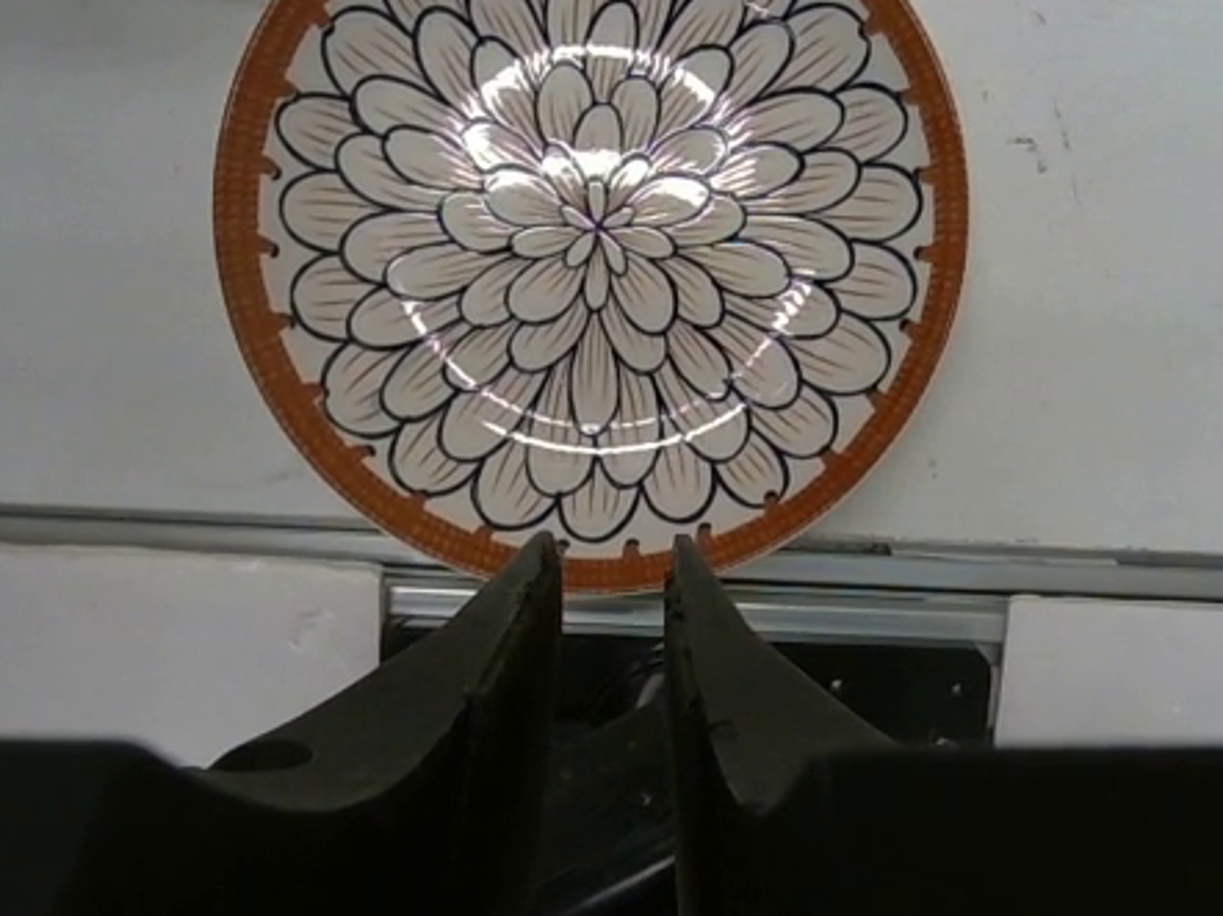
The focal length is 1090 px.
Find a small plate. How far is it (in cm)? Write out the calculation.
Pixel: (590, 217)
Edges: (217, 208), (964, 208)
Size in the image = 964 - 217 = 747 px
Physical size ~ 20.2 cm
Distance = focal length * physical size / size in the image = 1090 * 20.2 / 747 = 29.5 cm
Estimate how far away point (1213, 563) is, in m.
0.358
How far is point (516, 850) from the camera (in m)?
0.122
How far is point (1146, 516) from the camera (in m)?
0.354
